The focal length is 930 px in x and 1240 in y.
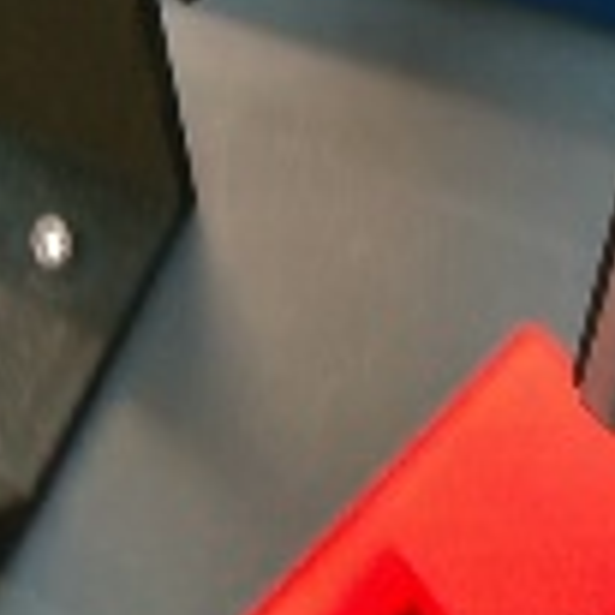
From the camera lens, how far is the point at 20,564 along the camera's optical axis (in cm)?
21.0

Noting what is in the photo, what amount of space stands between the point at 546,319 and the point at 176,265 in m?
0.095

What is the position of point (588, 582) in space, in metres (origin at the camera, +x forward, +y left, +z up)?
(0.176, -0.054, -0.040)

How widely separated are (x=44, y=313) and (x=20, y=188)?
33 mm

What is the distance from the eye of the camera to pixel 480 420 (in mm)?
194

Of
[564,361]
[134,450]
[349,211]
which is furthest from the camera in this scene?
[349,211]

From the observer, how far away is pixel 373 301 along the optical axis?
0.768ft

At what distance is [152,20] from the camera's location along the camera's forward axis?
0.212m

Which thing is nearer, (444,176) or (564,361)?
(564,361)

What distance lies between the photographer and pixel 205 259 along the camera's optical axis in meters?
0.244

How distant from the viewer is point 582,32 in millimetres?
271

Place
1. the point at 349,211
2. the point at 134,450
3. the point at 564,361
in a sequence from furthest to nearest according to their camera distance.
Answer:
the point at 349,211 > the point at 134,450 > the point at 564,361

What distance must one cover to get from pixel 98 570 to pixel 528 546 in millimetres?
94

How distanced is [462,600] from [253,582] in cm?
4.9

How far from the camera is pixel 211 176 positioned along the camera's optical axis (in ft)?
0.842

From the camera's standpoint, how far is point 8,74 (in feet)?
0.801

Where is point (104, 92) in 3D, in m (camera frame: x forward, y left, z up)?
(0.230, 0.049, 0.039)

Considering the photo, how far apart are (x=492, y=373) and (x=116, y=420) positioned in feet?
0.293

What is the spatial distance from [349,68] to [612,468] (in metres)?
0.125

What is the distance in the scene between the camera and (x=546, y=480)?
0.613ft

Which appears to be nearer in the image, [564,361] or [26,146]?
[564,361]

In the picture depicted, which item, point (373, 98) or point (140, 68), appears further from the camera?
point (373, 98)

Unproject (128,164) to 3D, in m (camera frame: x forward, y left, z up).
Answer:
(0.245, 0.046, 0.028)
